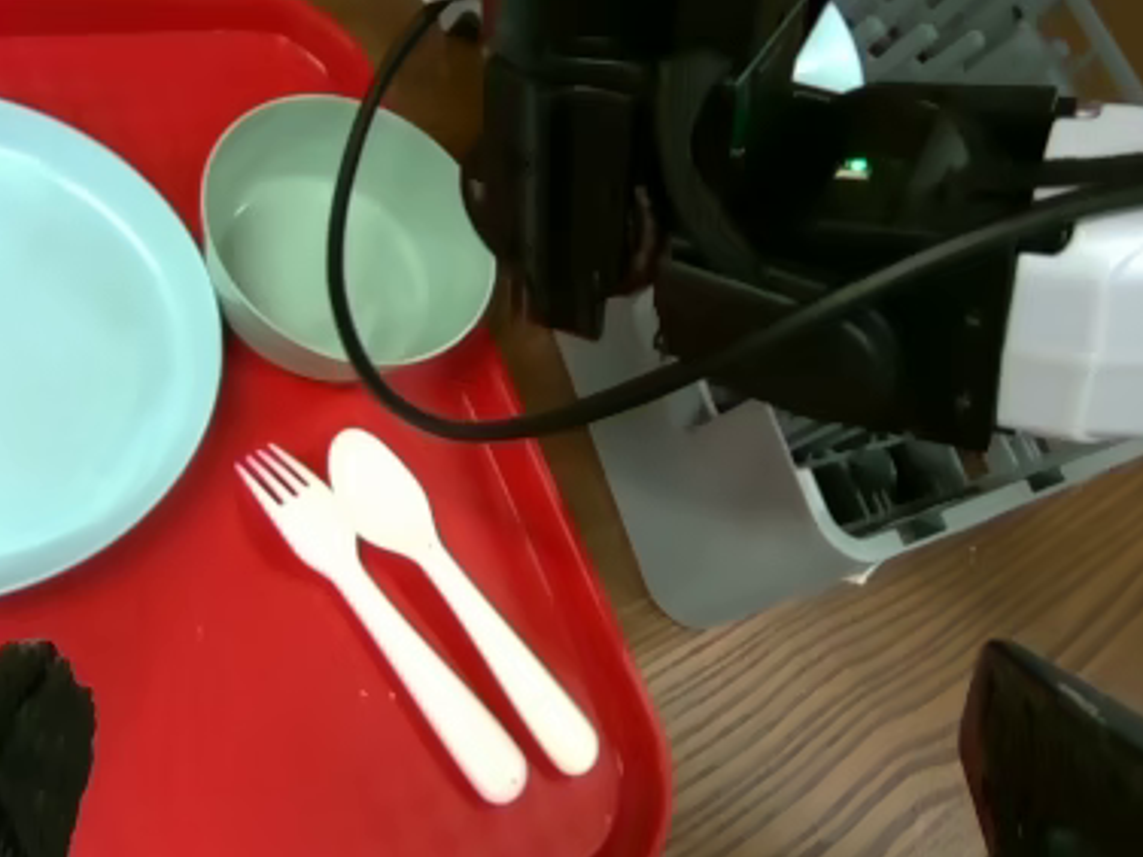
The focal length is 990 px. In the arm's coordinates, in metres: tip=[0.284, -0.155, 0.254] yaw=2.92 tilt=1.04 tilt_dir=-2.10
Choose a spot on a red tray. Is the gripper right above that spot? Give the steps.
Red tray: at (272, 770)
Spot straight below the gripper: (125, 818)
Offset right in the picture ≈ 0.045 m
Offset up in the picture ≈ 0.016 m
Picture right, in the arm's axes = (cos(yaw), sin(yaw)) = (cos(2.92), sin(2.92)) = (-0.976, 0.220)
Picture up, in the arm's axes = (-sin(yaw), cos(yaw)) = (-0.220, -0.976)
Move = offset right · picture right + offset up · picture up = 0.045 · (-0.976, 0.220) + 0.016 · (-0.220, -0.976) = (-0.047, -0.006) m
New position = tip + move = (0.284, -0.155) + (-0.047, -0.006) = (0.237, -0.161) m
Length of the move = √((-0.047)² + (-0.006)²) = 0.047 m
Lined up (within 0.02 m)? 0.047 ≥ 0.02, so no
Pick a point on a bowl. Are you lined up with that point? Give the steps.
Bowl: at (421, 268)
Spot straight below the gripper: (125, 818)
Offset right in the picture ≈ 0.082 m
Offset up in the picture ≈ 0.222 m
Picture right, in the arm's axes = (cos(yaw), sin(yaw)) = (cos(2.92), sin(2.92)) = (-0.976, 0.220)
Picture up, in the arm's axes = (-sin(yaw), cos(yaw)) = (-0.220, -0.976)
Move = offset right · picture right + offset up · picture up = 0.082 · (-0.976, 0.220) + 0.222 · (-0.220, -0.976) = (-0.129, -0.199) m
New position = tip + move = (0.284, -0.155) + (-0.129, -0.199) = (0.155, -0.354) m
Length of the move = √((-0.129)² + (-0.199)²) = 0.237 m
Lined up (within 0.02 m)? 0.237 ≥ 0.02, so no
